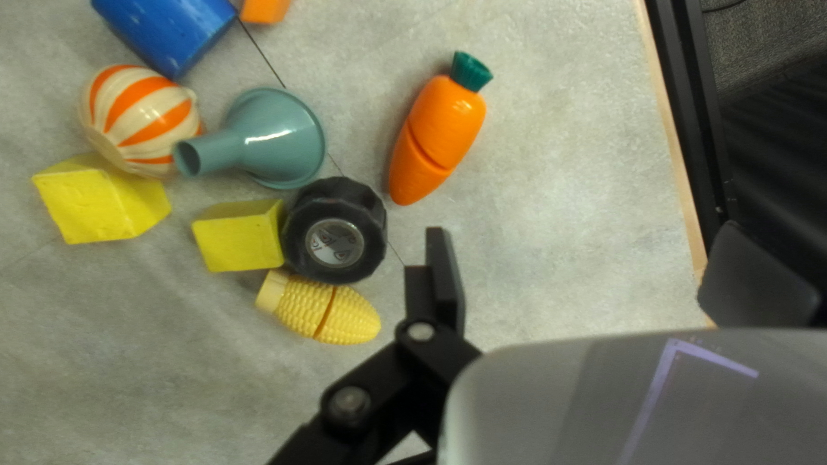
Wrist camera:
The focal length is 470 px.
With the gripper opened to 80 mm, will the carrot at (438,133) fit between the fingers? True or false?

True

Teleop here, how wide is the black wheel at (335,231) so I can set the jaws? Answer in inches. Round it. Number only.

2

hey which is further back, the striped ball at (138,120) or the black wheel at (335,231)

black wheel

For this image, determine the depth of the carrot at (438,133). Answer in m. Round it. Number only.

0.21

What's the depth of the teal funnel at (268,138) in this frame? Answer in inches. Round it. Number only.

9

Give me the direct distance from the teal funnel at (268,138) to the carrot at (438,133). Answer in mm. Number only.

80

